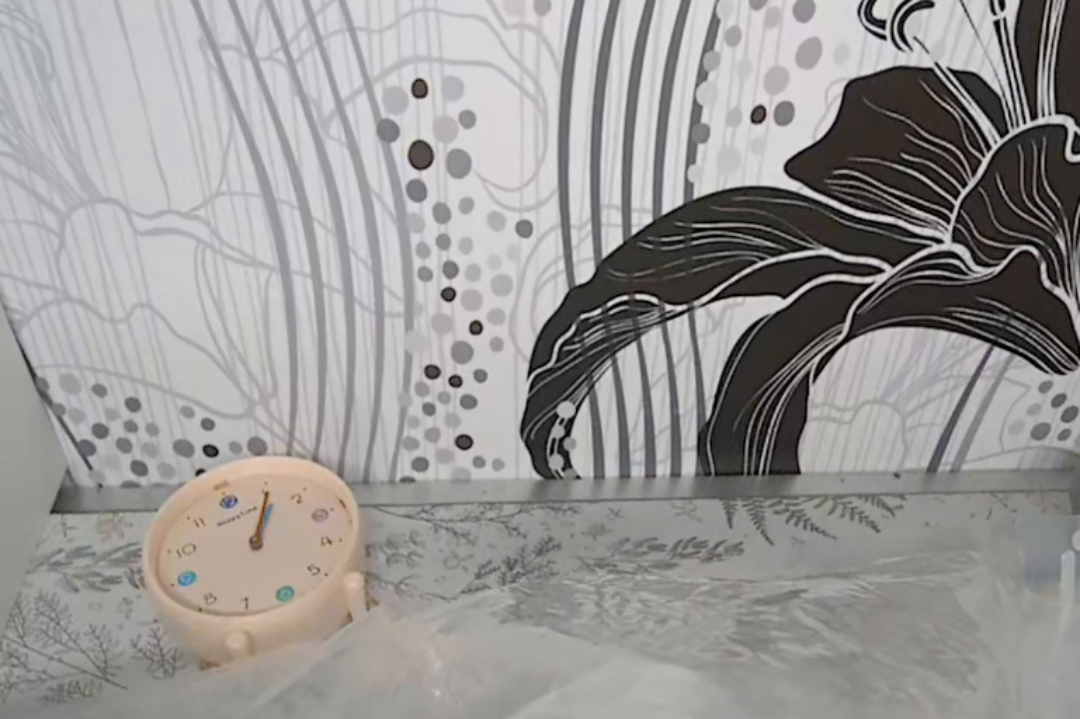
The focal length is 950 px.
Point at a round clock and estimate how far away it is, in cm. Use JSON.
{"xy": [257, 535], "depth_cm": 56.2}
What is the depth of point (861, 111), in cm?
52.5
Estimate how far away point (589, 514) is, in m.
0.623
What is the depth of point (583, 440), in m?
0.654
